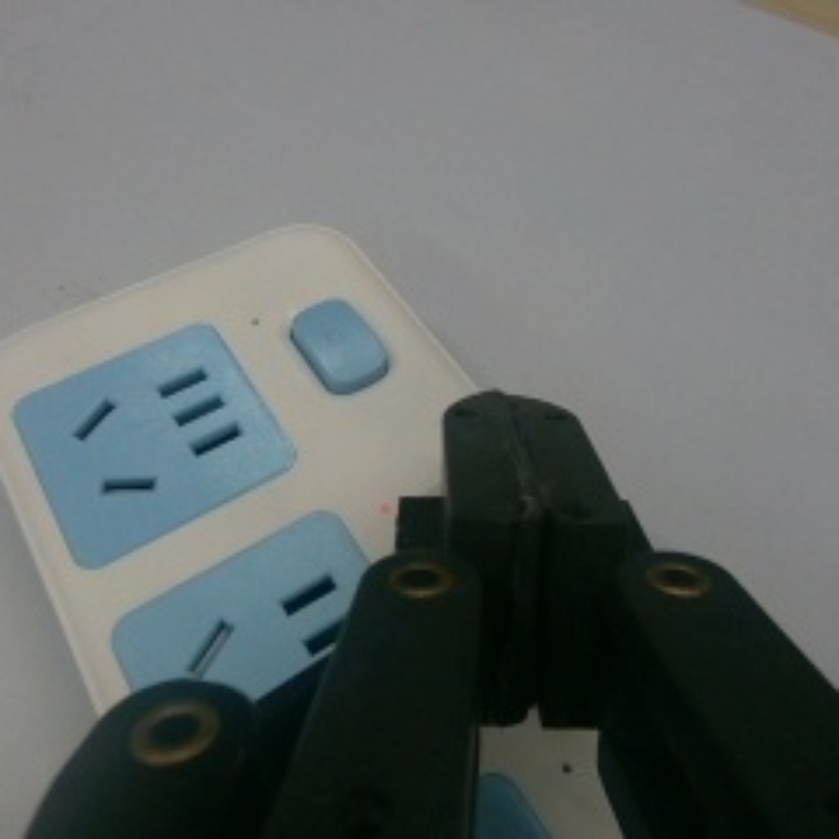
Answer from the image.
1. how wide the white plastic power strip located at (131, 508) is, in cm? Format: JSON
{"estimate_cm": 6.9}
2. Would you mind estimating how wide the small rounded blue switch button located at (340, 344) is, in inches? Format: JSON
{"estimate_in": 0.5}
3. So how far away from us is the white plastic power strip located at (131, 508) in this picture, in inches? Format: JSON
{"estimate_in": 4.3}
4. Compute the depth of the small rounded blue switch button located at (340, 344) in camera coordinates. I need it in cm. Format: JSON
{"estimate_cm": 12.7}
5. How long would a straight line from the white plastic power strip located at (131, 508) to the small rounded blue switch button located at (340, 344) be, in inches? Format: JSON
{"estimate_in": 1.6}
